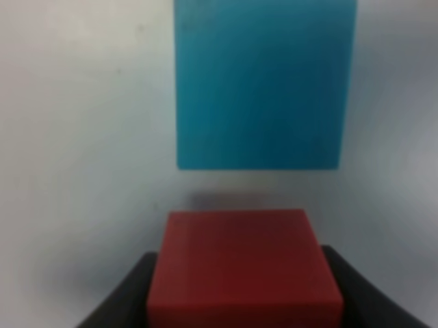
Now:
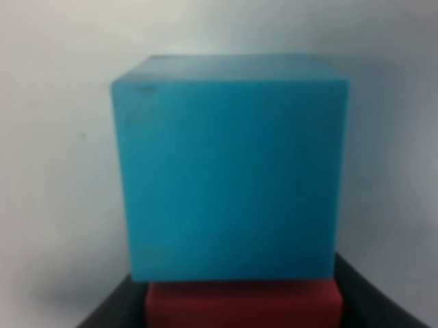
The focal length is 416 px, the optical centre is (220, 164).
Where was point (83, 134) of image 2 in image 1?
[112, 73]
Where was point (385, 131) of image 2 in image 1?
[365, 79]
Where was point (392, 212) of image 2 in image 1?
[369, 152]
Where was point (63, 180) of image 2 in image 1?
[92, 116]
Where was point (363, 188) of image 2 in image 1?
[346, 129]
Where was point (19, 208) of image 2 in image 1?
[50, 140]
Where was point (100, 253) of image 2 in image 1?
[119, 186]
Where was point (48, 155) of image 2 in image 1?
[80, 92]
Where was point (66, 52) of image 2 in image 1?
out of view
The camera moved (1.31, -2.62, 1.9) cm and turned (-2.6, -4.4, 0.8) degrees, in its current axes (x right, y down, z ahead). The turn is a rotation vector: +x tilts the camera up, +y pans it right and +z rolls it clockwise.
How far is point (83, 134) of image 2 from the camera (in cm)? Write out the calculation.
Match in image 1: (112, 73)
Lens distortion: small
Without the rotation = (112, 73) rotated by (2.6, 4.4, -0.8) degrees = (143, 56)
Disparity in y = 56 - 134 = -78 px
Pixels from centre = 56 - 164 = -108 px
Depth = (focal length * move down - pixels from centre * move ahead) / disparity = (416 * (-2.62) - (-108) * 1.9) / (-78) = (-1089.92 - (-205.2)) / (-78) = -884.72 / (-78) = 11.3 cm
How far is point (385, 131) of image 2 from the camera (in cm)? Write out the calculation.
Match in image 1: (365, 79)
Lens distortion: small
Without the rotation = (365, 79) rotated by (2.6, 4.4, -0.8) degrees = (402, 54)
Disparity in y = 54 - 131 = -77 px
Pixels from centre = 54 - 164 = -110 px
Depth = (focal length * move down - pixels from centre * move ahead) / disparity = (416 * (-2.62) - (-110) * 1.9) / (-77) = (-1089.92 - (-209)) / (-77) = -880.92 / (-77) = 11.4 cm
